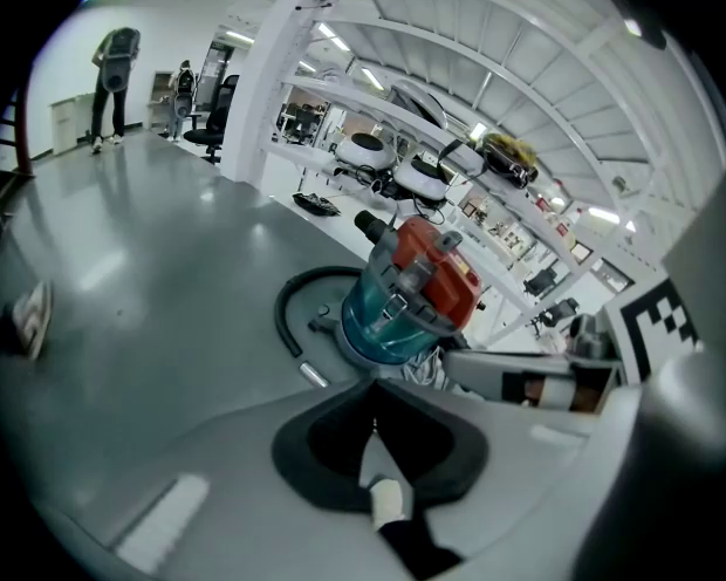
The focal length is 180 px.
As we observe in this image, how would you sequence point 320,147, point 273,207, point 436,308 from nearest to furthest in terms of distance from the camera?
point 436,308
point 273,207
point 320,147

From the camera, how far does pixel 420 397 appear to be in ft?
0.244

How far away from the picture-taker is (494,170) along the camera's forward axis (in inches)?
19.87

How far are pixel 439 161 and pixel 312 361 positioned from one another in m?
0.872

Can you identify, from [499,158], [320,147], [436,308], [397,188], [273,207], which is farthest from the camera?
[320,147]

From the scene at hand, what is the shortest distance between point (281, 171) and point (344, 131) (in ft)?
9.442

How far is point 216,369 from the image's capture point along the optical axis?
0.362 m

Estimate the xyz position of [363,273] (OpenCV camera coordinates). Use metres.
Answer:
(0.001, -0.046, 0.474)

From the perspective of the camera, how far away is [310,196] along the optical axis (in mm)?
1333

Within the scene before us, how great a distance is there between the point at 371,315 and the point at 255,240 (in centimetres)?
63.9

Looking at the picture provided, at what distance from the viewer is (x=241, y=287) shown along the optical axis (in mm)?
542

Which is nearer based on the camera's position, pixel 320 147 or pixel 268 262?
pixel 268 262

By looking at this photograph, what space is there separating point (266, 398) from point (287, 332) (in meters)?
0.197

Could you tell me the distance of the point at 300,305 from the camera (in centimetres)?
60.3

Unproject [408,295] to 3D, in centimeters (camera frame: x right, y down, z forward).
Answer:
(8.8, 1.0, 33.9)

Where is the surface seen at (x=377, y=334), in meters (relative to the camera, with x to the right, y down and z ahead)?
(0.035, 0.105, 0.413)

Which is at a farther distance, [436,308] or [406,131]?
[406,131]

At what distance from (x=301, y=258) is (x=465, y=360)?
75.0 cm

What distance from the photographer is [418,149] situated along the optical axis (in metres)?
1.044

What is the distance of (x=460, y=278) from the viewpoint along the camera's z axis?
330mm

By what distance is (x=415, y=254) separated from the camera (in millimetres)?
339

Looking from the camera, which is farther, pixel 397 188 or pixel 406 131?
pixel 406 131

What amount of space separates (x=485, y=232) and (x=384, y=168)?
1016 mm
